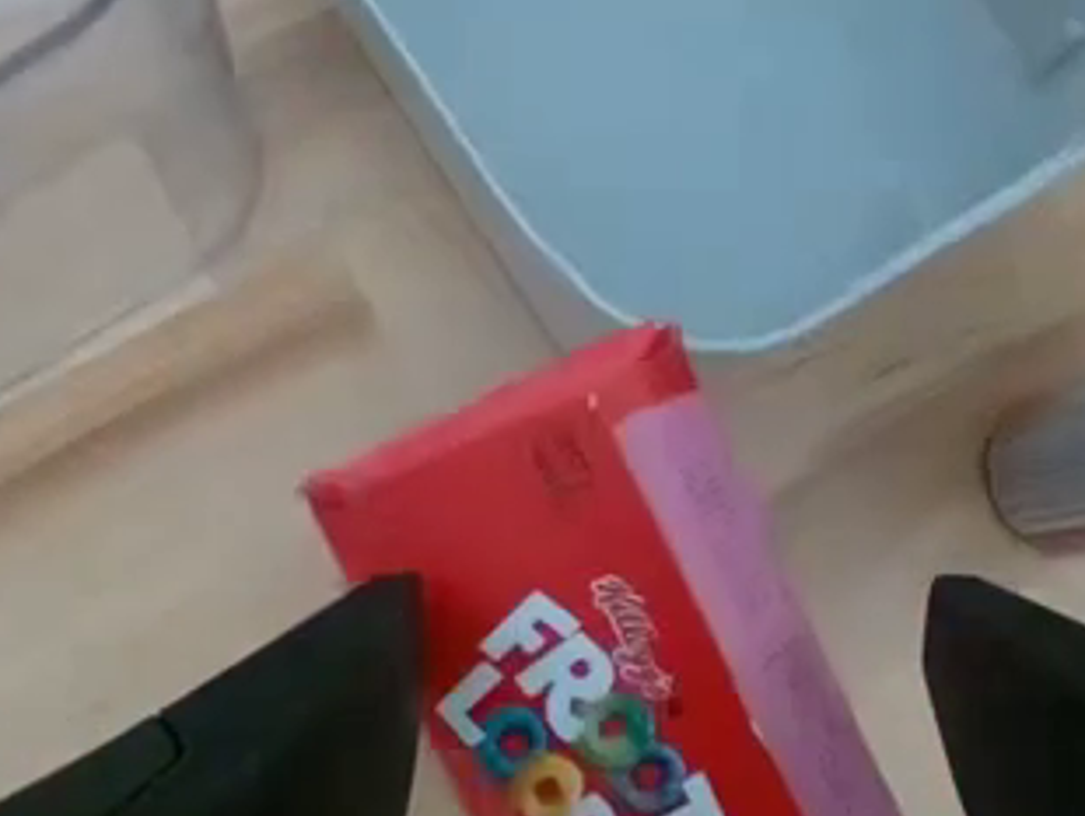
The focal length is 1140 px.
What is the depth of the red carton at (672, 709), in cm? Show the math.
True size: about 3.7 cm
Edge pixels: (467, 809), (813, 641)
Apparent size = sqrt((813 - 467)^2 + (809 - 641)^2) = 385 px
Distance from the camera = focal length * true size / apparent size = 1140 * 3.7 / 385 = 11.0 cm
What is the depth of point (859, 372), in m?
0.242
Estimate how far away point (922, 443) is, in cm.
24.1
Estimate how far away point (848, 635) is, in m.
0.235
